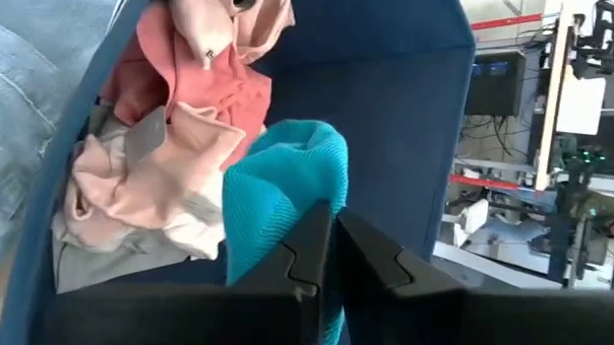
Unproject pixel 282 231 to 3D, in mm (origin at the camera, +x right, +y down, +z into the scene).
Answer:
(-8, 18, 101)

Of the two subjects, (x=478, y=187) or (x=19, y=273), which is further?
(x=478, y=187)

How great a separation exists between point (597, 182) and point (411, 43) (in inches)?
144.01

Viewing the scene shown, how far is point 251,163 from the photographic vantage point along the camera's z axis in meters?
0.111

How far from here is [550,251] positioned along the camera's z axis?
3.072 meters

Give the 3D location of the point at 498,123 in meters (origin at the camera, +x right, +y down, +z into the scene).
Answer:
(1.788, -0.462, 3.123)

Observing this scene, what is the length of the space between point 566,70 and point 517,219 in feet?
4.709

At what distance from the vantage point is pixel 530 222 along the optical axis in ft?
10.597

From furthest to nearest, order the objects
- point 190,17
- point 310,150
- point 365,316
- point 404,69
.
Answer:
1. point 404,69
2. point 190,17
3. point 310,150
4. point 365,316

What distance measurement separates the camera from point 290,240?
0.077 m

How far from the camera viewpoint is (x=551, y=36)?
8.713 feet

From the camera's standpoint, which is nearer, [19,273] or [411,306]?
[411,306]

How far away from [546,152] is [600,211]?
2.614ft

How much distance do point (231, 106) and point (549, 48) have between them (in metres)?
3.248

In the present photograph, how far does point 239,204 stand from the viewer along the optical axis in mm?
105

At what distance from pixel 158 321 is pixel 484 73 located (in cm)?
348.1

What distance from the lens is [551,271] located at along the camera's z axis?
3.094m

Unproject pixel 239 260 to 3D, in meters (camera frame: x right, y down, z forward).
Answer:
(-0.020, 0.026, 0.098)

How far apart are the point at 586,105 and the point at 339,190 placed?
3.365m

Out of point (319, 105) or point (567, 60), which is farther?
point (567, 60)

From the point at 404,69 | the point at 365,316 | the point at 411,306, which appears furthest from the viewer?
the point at 404,69

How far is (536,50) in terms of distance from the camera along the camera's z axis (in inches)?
107.50

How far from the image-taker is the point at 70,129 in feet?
0.259
